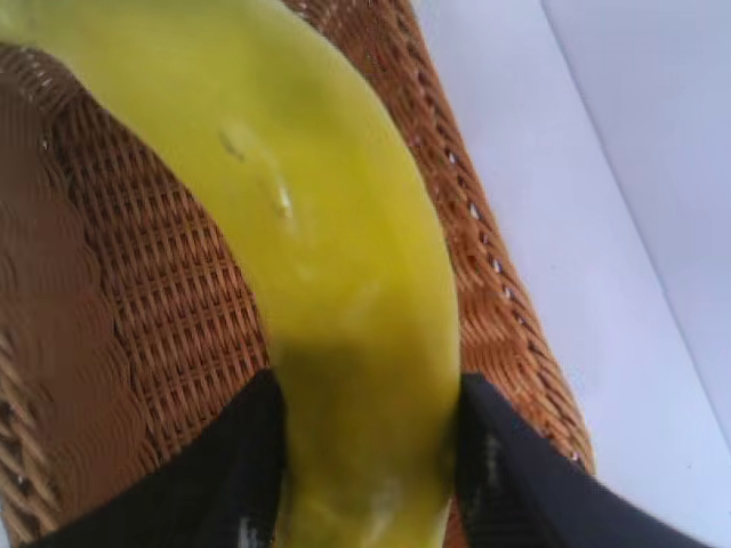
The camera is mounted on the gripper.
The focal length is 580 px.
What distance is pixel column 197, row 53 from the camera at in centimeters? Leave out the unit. 9.1
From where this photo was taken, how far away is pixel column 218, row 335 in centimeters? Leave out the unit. 25.2
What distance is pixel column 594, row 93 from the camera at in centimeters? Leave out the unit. 36.1
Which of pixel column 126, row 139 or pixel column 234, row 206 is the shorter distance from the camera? pixel column 234, row 206
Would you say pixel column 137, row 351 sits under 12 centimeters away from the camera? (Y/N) N
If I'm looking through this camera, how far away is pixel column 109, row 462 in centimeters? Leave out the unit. 22.0
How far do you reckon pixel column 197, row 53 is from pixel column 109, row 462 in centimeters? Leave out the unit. 18.2
